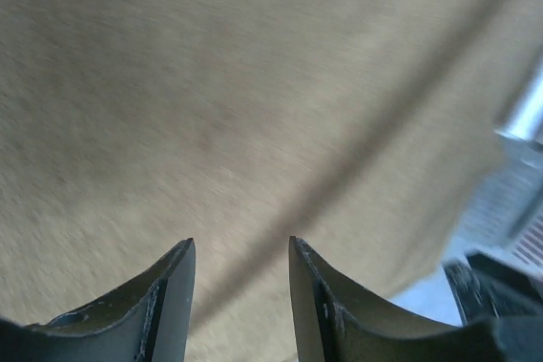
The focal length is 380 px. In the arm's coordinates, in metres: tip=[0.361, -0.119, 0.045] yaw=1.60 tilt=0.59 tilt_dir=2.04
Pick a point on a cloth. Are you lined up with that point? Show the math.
Cloth: at (123, 113)
Spot straight below the gripper: (199, 199)
Error right in the image ≈ -0.027 m
Error up in the image ≈ 0.050 m
Image right, in the arm's axes = (cos(yaw), sin(yaw)) = (cos(1.60), sin(1.60)) = (-0.029, 1.000)
Image up, in the arm's axes = (-sin(yaw), cos(yaw)) = (-1.000, -0.029)
Move = error right × image right + error up × image up = -0.027 × (-0.029, 1.000) + 0.050 × (-1.000, -0.029) = (-0.049, -0.028) m
New position = tip + move = (0.361, -0.119) + (-0.049, -0.028) = (0.312, -0.147) m
Distance to move = √((-0.049)² + (-0.028)²) = 0.056 m
Lined up (within 0.02 m)? 0.056 ≥ 0.02, so no
